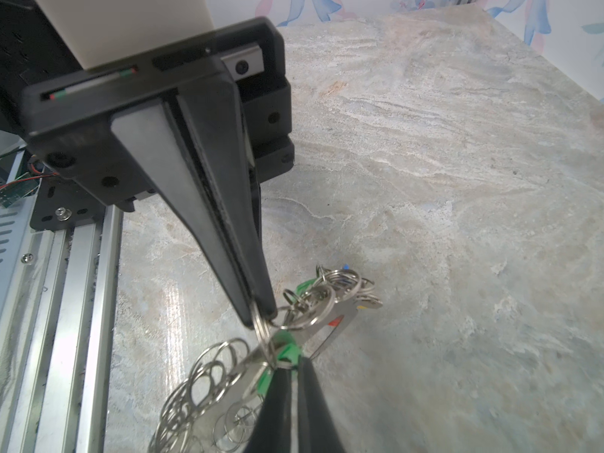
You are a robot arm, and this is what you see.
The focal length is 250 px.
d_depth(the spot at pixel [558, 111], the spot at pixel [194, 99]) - 30.9 cm.
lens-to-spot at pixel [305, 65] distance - 43.5 cm.
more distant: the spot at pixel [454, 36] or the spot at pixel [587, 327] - The spot at pixel [454, 36].
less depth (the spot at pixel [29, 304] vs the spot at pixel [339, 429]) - The spot at pixel [339, 429].
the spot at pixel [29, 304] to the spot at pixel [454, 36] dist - 73.5 cm.
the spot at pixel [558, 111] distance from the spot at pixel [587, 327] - 31.7 cm.
